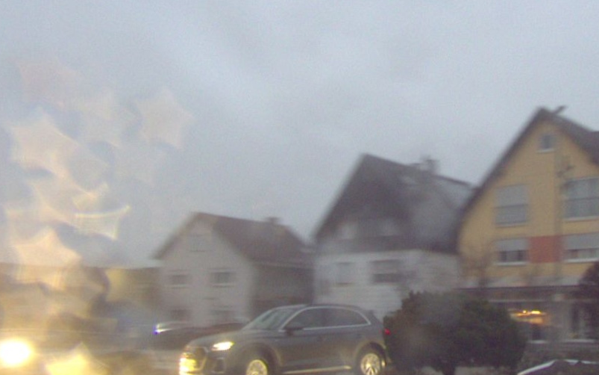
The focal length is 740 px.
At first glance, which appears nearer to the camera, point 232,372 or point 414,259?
point 232,372

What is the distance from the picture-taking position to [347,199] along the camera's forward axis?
49639 mm

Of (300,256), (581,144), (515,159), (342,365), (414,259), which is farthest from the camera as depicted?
(300,256)

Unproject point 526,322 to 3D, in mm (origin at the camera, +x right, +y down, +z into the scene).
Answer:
(2529, 1449, 7988)

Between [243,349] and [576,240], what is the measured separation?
26686mm

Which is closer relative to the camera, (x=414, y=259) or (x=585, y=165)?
(x=585, y=165)

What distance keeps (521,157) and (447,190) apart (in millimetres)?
15546

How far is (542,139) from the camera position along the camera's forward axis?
3862cm

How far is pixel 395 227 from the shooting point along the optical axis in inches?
1846

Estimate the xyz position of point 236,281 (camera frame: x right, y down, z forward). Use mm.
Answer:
(-4576, 6754, 55077)

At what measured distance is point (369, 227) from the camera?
1903 inches

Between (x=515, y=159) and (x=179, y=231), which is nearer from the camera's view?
(x=515, y=159)

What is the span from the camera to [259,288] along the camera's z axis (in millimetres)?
54040

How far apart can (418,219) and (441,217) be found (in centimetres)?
340

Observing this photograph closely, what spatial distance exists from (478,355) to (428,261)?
38943mm

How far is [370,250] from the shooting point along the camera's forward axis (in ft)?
157

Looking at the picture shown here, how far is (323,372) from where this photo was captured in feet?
48.4

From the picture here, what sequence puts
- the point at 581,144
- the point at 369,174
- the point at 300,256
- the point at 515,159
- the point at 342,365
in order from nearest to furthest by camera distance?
the point at 342,365
the point at 581,144
the point at 515,159
the point at 369,174
the point at 300,256

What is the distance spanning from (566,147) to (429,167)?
16028mm

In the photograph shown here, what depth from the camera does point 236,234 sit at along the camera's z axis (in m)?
58.1

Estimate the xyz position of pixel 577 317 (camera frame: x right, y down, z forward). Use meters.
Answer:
(14.27, 6.36, 36.45)

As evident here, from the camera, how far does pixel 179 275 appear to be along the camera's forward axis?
194ft

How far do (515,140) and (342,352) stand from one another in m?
27.1
